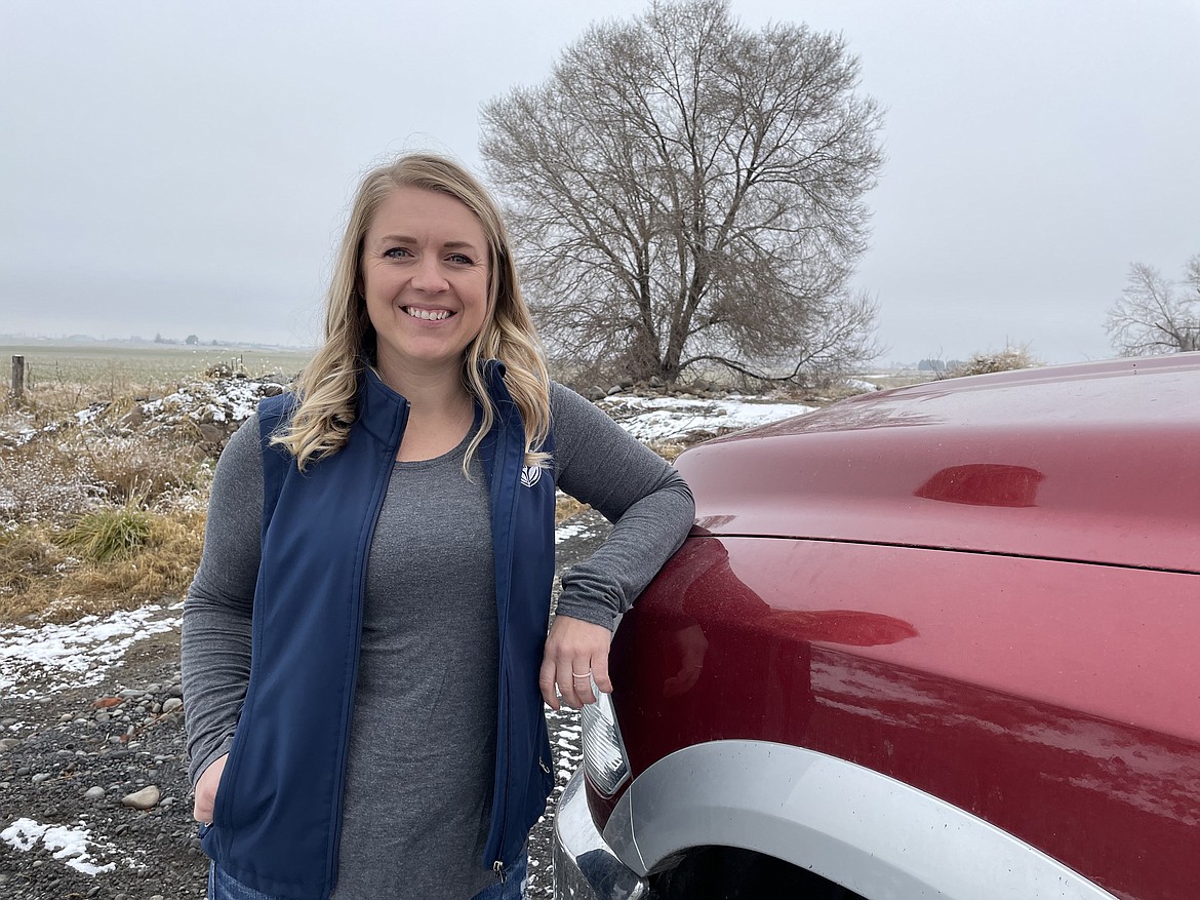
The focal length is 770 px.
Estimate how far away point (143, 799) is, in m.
2.72
